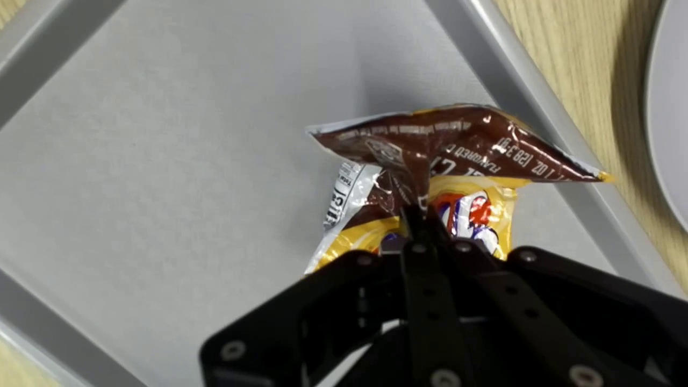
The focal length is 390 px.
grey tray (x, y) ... [215, 135]
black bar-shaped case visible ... no
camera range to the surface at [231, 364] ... 8.1 centimeters
